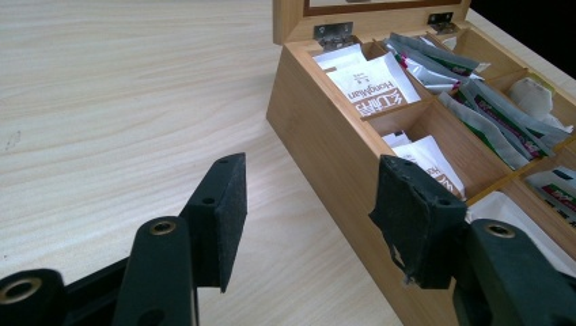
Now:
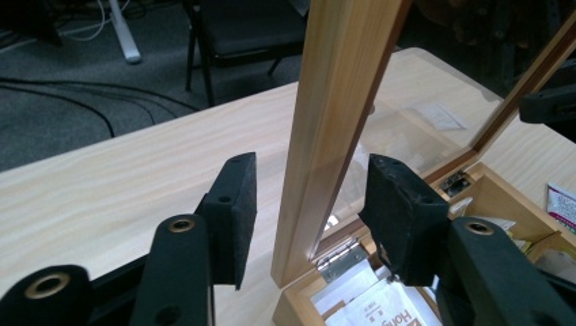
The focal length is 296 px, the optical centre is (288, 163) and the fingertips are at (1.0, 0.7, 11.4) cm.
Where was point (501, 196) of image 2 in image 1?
[484, 45]
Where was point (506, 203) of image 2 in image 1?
[486, 50]
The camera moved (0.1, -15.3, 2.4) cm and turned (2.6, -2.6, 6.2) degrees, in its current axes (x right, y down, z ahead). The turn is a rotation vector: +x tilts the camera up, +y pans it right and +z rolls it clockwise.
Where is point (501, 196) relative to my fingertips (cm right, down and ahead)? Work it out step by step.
Same point in image 1: (484, 45)
Lens distortion: small
Without the rotation = (484, 45) rotated by (-2.6, 2.6, -6.2) degrees = (486, 36)
Shift in y = 36 − 196 = -160 px
Pixels from centre = 36 − 163 = -127 px
Depth = (focal length × move down − pixels from centre × move ahead) / shift = (296 × (-15.3) − (-127) × 2.4) / (-160) = (-4528.8 − (-304.8)) / (-160) = -4224 / (-160) = 26.4 cm
Right of the camera ≈ 19.3 cm
Down from the camera ≈ 3.0 cm
From the fingertips = (right, down, depth) − fingertips = (19.3, 3.0, 26.4) − (1.0, 0.7, 11.4) = (18.3, 2.3, 15.0) cm
Would the fingertips close on that exact spot? no
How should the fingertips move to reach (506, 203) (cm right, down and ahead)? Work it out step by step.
Same point in image 1: (486, 50)
Lens distortion: small
Without the rotation = (486, 50) rotated by (-2.6, 2.6, -6.2) degrees = (489, 40)
Shift in y = 40 − 203 = -163 px
Pixels from centre = 40 − 163 = -123 px
Depth = (focal length × move down − pixels from centre × move ahead) / shift = (296 × (-15.3) − (-123) × 2.4) / (-163) = (-4528.8 − (-295.2)) / (-163) = -4233.6 / (-163) = 26.0 cm
Right of the camera ≈ 19.4 cm
Down from the camera ≈ 3.5 cm
From the fingertips = (right, down, depth) − fingertips = (19.4, 3.5, 26.0) − (1.0, 0.7, 11.4) = (18.4, 2.8, 14.6) cm
Would the fingertips close on that exact spot? no
